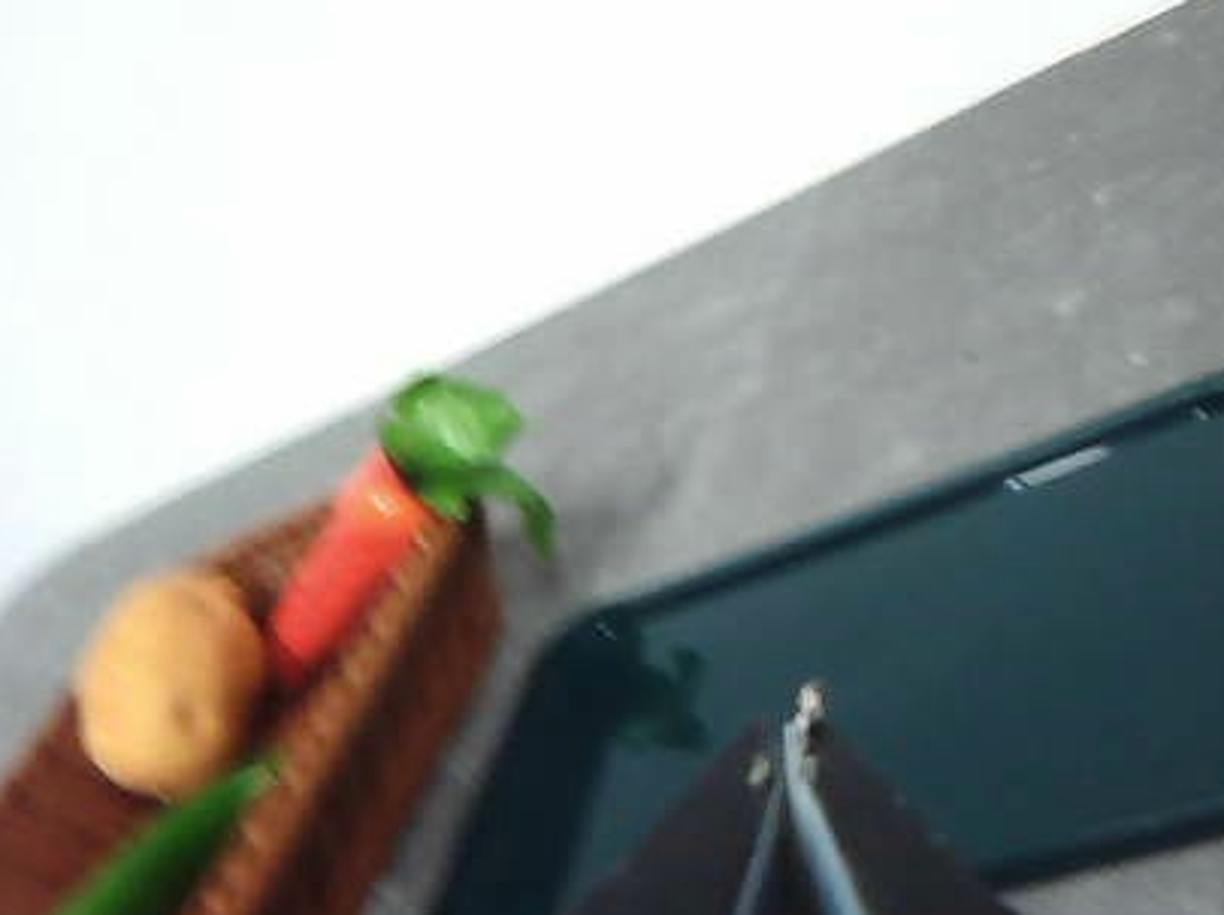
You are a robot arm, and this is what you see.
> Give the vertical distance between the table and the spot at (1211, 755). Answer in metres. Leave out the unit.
0.000
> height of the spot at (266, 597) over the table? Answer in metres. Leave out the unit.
0.047
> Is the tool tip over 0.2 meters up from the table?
no
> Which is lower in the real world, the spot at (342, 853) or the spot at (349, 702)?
spot at (342, 853)
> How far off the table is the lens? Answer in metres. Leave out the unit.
0.226
